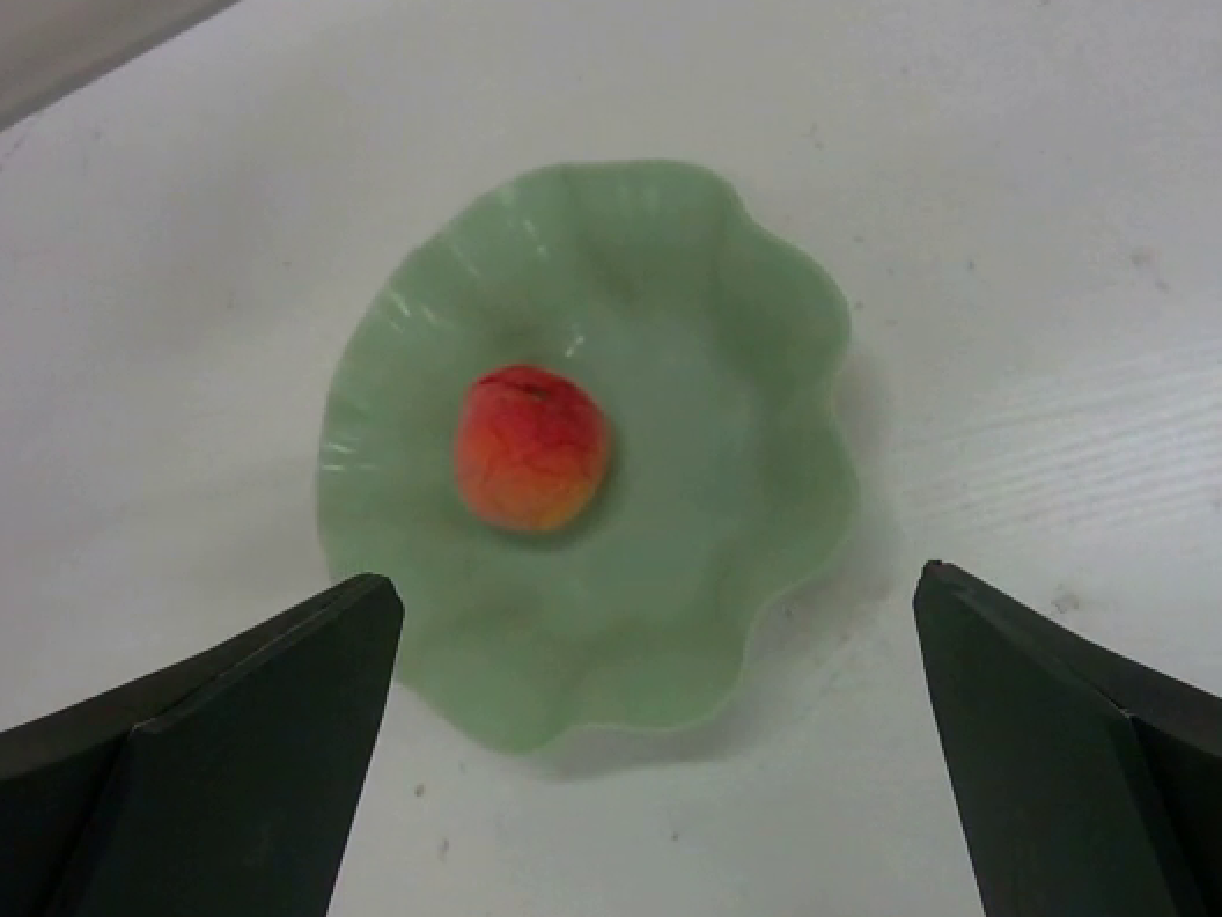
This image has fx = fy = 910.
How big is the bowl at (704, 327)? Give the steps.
Physical size ≈ 21.2 cm
Edge pixels: (412, 686), (755, 222)
Size in pixels = √((755 − 412)² + (686 − 222)²) = 577 px
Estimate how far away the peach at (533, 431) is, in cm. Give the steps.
Physical size ≈ 6.5 cm
Edge pixels: (533, 367), (533, 531)
Size in pixels = 531 − 367 = 164 px
Distance from the camera = focal length × physical size / size in pixels = 910 × 6.5 / 164 = 36.1 cm
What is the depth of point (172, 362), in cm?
52.6
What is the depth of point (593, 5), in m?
0.46
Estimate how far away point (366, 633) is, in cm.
13.5
